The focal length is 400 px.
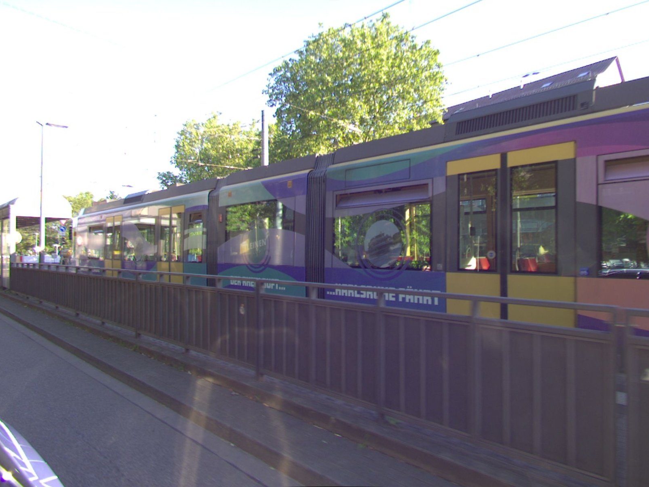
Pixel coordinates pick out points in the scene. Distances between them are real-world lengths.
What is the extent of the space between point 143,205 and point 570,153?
11.4 m

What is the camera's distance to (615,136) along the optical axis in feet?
13.3

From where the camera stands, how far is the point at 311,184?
7.17 meters

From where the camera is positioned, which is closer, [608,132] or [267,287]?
[608,132]

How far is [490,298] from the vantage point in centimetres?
489

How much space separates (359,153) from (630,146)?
3733 millimetres

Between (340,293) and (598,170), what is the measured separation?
3886 mm

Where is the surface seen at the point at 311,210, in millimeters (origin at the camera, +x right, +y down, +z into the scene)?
(-224, -570, 7118)

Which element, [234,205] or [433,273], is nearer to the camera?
[433,273]

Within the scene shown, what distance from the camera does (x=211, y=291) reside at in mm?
9400

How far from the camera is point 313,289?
7.06 metres

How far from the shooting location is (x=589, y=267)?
411 cm

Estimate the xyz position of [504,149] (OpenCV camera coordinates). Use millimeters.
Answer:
(2179, -1108, 4824)

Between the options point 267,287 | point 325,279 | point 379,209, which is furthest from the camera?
point 267,287

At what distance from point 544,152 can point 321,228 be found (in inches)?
149

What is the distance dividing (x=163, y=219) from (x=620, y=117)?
10.2 metres

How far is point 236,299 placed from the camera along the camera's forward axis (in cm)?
870

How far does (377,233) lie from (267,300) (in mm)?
2926

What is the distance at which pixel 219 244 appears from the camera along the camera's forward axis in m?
9.14

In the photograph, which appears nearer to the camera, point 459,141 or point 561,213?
point 561,213

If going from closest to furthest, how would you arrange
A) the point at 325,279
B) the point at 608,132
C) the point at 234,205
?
the point at 608,132
the point at 325,279
the point at 234,205

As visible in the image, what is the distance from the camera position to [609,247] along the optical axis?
13.8 ft

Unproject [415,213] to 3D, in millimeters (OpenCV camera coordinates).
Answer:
(1281, -415, 5644)
